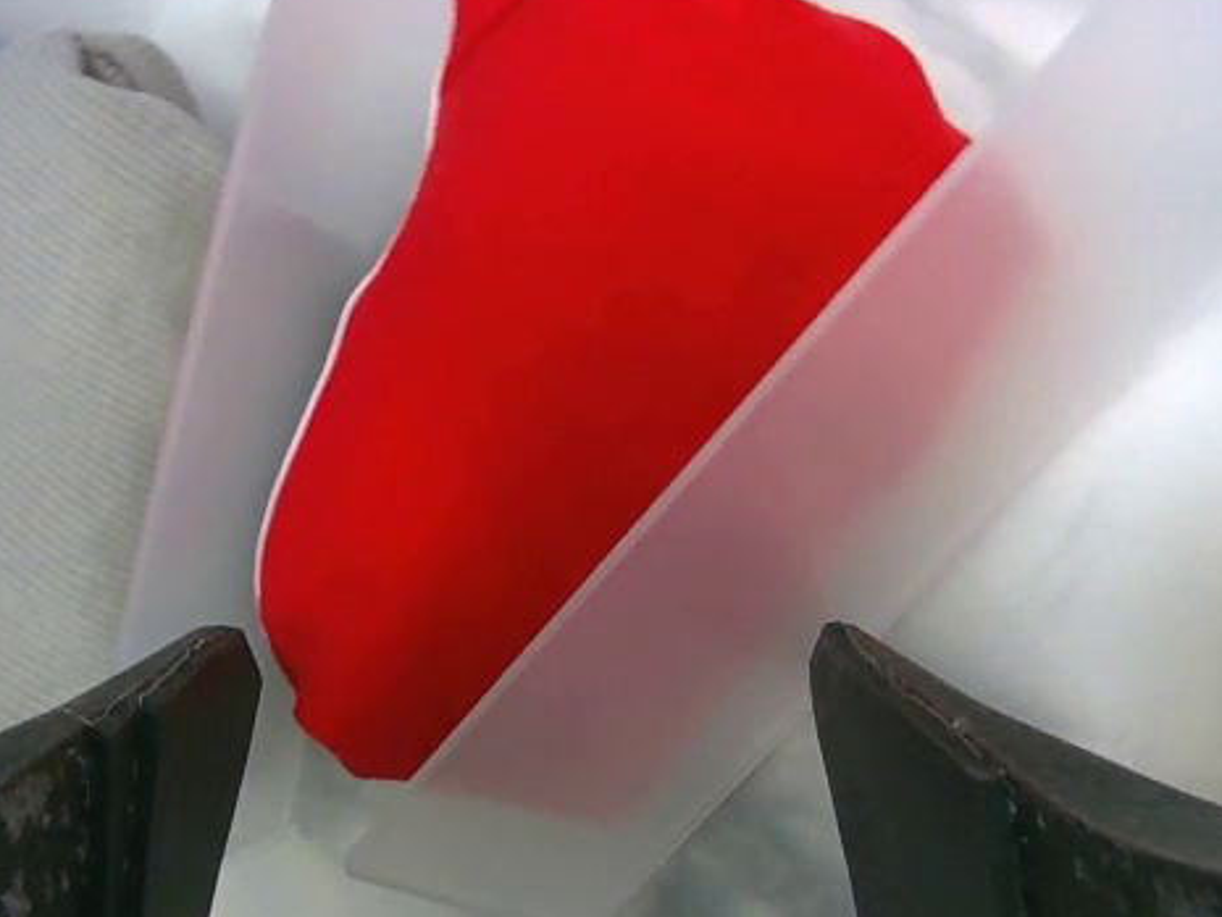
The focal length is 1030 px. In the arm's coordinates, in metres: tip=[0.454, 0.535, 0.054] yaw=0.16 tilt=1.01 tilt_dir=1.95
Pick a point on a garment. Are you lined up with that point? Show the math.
Garment: pixel (679, 151)
Spot straight below the gripper: (532, 649)
Gap right in the picture ≈ 0.026 m
Gap up in the picture ≈ 0.066 m
Picture right, in the arm's axes = (cos(yaw), sin(yaw)) = (cos(0.16), sin(0.16)) = (0.987, 0.159)
Picture up, in the arm's axes = (-sin(yaw), cos(yaw)) = (-0.159, 0.987)
Move = gap right × picture right + gap up × picture up = 0.026 × (0.987, 0.159) + 0.066 × (-0.159, 0.987) = (0.015, 0.069) m
Goal = tip + move = (0.454, 0.535) + (0.015, 0.069) = (0.469, 0.604) m
Distance to move = √(0.015² + 0.069²) = 0.071 m
Lined up (within 0.02 m)? 0.071 ≥ 0.02, so no
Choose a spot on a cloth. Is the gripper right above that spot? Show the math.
Cloth: pixel (77, 206)
Spot straight below the gripper: (532, 649)
Gap right in the picture ≈ -0.072 m
Gap up in the picture ≈ 0.071 m
Picture right, in the arm's axes = (cos(yaw), sin(yaw)) = (cos(0.16), sin(0.16)) = (0.987, 0.159)
Picture up, in the arm's axes = (-sin(yaw), cos(yaw)) = (-0.159, 0.987)
Move = gap right × picture right + gap up × picture up = -0.072 × (0.987, 0.159) + 0.071 × (-0.159, 0.987) = (-0.082, 0.059) m
Goal = tip + move = (0.454, 0.535) + (-0.082, 0.059) = (0.372, 0.594) m
Distance to move = √((-0.082)² + 0.059²) = 0.101 m
Lined up (within 0.02 m)? 0.101 ≥ 0.02, so no
